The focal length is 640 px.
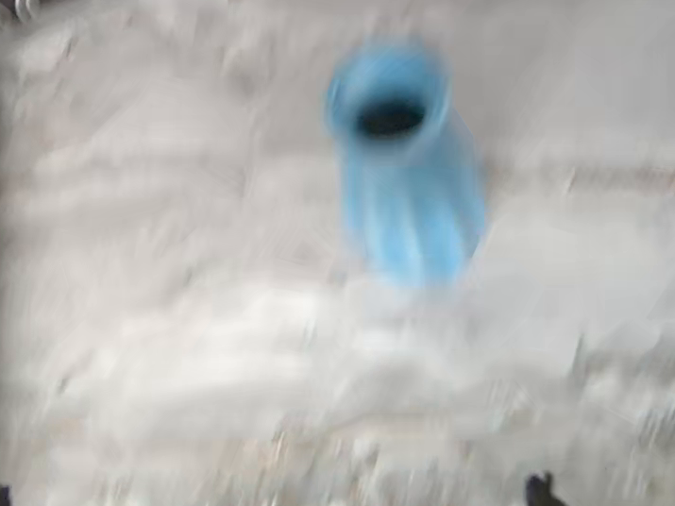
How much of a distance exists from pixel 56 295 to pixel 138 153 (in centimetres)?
8.5

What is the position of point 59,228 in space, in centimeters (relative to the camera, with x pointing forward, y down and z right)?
(34.6, -1.4, -15.8)

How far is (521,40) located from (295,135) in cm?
12.6

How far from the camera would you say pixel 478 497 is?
279 millimetres

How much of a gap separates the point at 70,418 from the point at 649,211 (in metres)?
0.289

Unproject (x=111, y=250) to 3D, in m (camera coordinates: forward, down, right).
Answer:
(0.337, -0.002, -0.124)

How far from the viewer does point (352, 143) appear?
0.207m

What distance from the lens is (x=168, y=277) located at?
0.327m

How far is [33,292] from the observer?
0.339 metres

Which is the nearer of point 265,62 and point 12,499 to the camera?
point 12,499

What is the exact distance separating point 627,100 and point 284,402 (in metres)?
0.210

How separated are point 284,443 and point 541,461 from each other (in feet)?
0.357

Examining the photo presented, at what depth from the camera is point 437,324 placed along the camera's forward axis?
0.983 ft

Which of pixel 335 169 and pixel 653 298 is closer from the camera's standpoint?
pixel 653 298

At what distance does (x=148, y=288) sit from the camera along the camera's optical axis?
1.073ft

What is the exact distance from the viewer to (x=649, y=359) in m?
0.283

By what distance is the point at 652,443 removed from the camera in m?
0.275

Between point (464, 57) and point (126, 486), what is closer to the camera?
point (126, 486)

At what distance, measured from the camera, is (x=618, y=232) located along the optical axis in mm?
297

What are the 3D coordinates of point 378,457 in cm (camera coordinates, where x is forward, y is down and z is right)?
(28.9, 8.1, 1.6)

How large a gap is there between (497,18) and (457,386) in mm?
177
